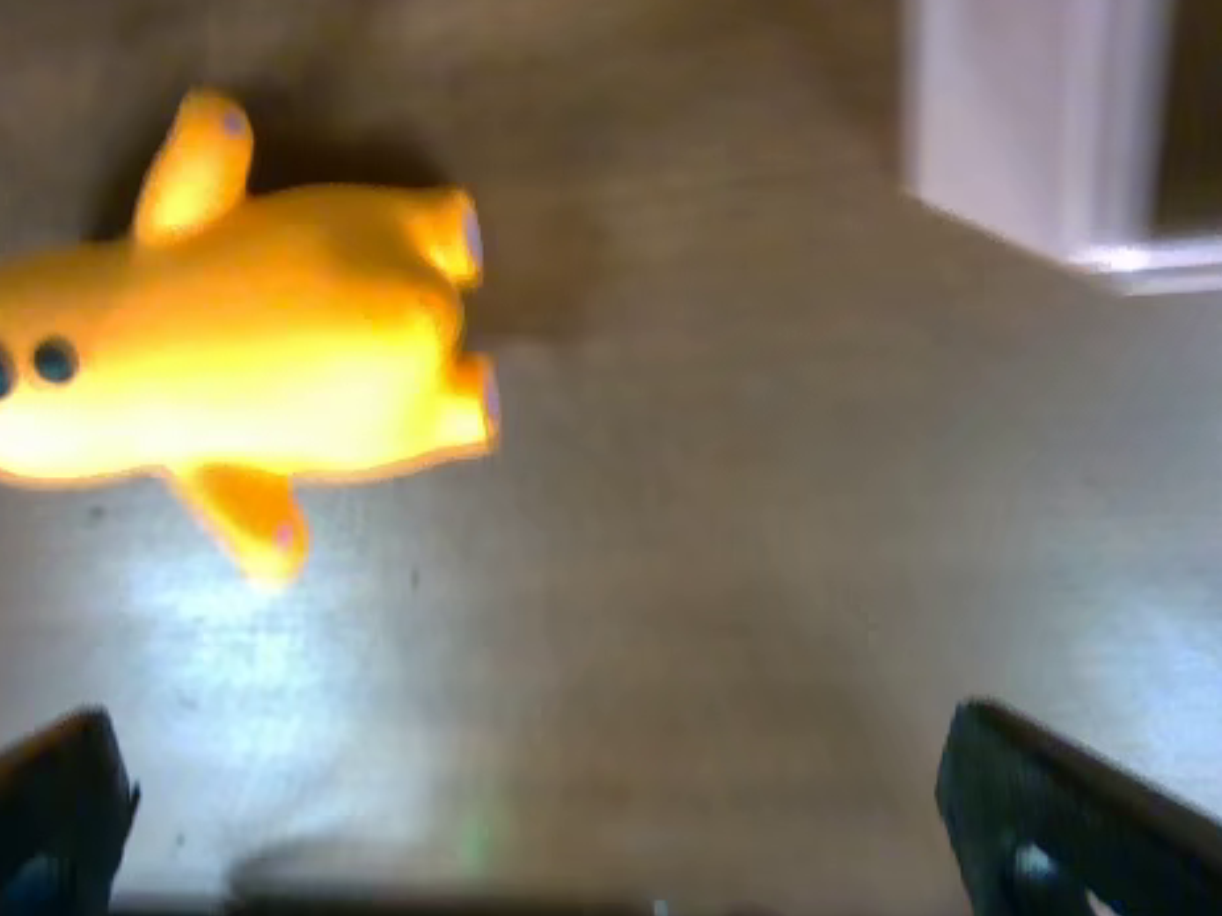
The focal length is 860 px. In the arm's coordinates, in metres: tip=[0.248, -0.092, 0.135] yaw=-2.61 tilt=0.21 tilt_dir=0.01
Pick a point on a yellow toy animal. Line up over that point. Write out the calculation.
Yellow toy animal: pixel (220, 352)
Going straight down, the gripper lands at: (641, 388)
Gap right in the picture ≈ -0.084 m
Gap up in the picture ≈ 0.021 m
Picture right, in the arm's axes = (cos(yaw), sin(yaw)) = (cos(-2.61), sin(-2.61)) = (-0.862, -0.507)
Picture up, in the arm's axes = (-sin(yaw), cos(yaw)) = (0.507, -0.862)
Move = gap right × picture right + gap up × picture up = -0.084 × (-0.862, -0.507) + 0.021 × (0.507, -0.862) = (0.083, 0.024) m
Target = tip + move = (0.248, -0.092) + (0.083, 0.024) = (0.331, -0.068) m
Length of the move = √(0.083² + 0.024²) = 0.086 m
Already lined up (within 0.02 m)? 0.086 ≥ 0.02, so no
